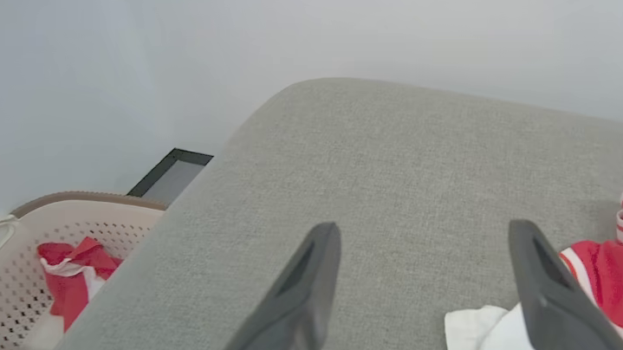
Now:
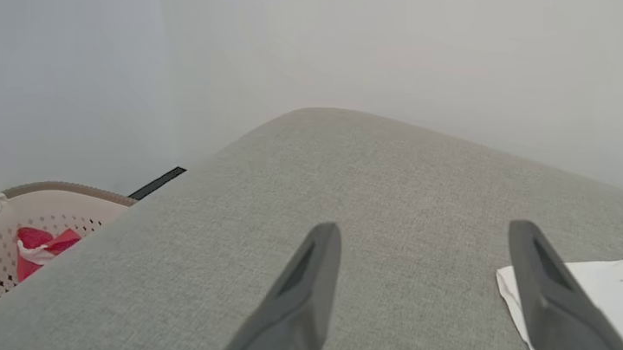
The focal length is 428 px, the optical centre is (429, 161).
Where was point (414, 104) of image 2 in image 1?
[408, 57]
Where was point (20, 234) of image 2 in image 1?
[40, 251]
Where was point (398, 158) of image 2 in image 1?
[406, 135]
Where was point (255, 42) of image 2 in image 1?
[229, 13]
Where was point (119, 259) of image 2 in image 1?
[155, 300]
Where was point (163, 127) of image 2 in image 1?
[152, 113]
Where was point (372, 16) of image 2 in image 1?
out of view
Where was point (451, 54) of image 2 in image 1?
[440, 0]
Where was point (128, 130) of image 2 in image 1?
[118, 123]
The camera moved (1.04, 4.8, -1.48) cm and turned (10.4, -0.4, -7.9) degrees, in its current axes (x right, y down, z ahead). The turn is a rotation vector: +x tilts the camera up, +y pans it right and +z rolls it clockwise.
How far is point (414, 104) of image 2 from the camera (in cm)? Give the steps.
In image 1: (408, 57)
Lens distortion: small
Corrected for the turn = (408, 57) rotated by (-10.4, 0.4, 7.9) degrees = (420, 135)
Parallax in y = 135 - 104 = 31 px
Pixels from centre = 135 - 161 = -26 px
Depth = (focal length × move down - pixels from centre × move ahead) / parallax = (428 × 4.8 - (-26) × (-1.48)) / 31 = (2054.4 - 38.48) / 31 = 2015.92 / 31 = 65.0 cm
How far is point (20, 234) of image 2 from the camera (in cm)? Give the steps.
In image 1: (40, 251)
Lens distortion: too large to triangulate
Depth by eye ≈ 55.4 cm
